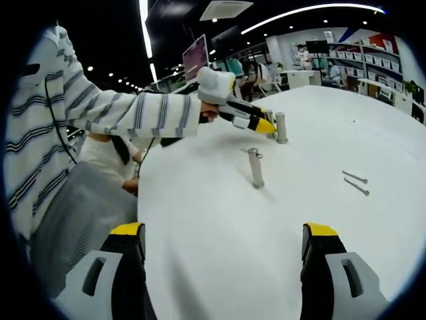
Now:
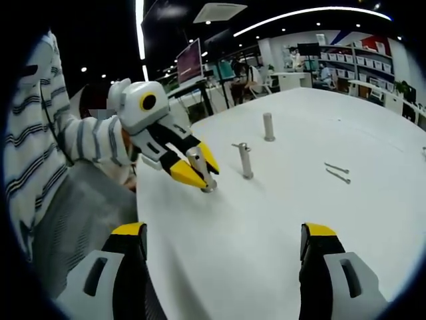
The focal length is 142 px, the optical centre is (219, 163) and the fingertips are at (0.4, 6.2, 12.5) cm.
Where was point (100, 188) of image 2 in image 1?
[99, 191]
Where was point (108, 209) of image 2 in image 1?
[107, 211]
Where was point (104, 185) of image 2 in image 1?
[103, 189]
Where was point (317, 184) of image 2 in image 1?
[335, 196]
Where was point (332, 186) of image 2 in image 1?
[349, 197]
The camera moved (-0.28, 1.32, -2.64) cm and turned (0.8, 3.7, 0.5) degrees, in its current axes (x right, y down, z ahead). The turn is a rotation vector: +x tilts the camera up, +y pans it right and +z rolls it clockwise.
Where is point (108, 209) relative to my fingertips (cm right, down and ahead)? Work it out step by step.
Same point in image 1: (107, 211)
Lens distortion: too large to triangulate
Depth: about 20.0 cm
Right of the camera: about -21.5 cm
Down from the camera: about 8.8 cm
Offset = (right, down, depth) - fingertips = (-21.5, 8.8, 20.0) - (0.4, 6.2, 12.5) = (-21.9, 2.6, 7.5) cm
Between the fingers? no
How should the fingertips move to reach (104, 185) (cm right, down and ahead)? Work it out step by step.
Same point in image 1: (103, 189)
Lens distortion: large, but it mostly cancels out here
Without the rotation = (103, 189) rotated by (-0.8, -3.7, -0.5) degrees = (87, 194)
Parallax in x = 87 - 104 = -17 px
Pixels from centre = 87 - 219 = -132 px
Depth = (focal length * move right - pixels from centre * move ahead) / parallax = (142 * (-0.28) - (-132) * (-2.64)) / (-17) = (-39.76 - 348.48) / (-17) = -388.24 / (-17) = 22.8 cm
Right of the camera: about -24.9 cm
Down from the camera: about 4.8 cm
Offset = (right, down, depth) - fingertips = (-24.9, 4.8, 22.8) - (0.4, 6.2, 12.5) = (-25.3, -1.4, 10.3) cm
Between the fingers? no
